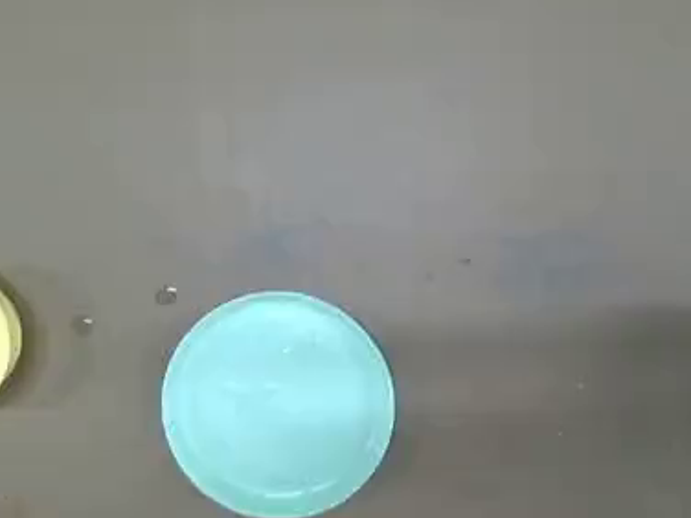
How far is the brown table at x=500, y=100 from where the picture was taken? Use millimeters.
About 566mm.
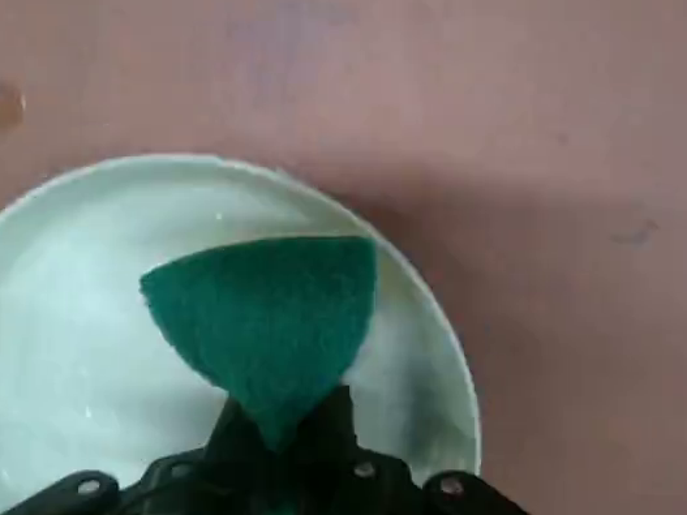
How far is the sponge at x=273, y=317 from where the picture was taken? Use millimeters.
About 134mm.
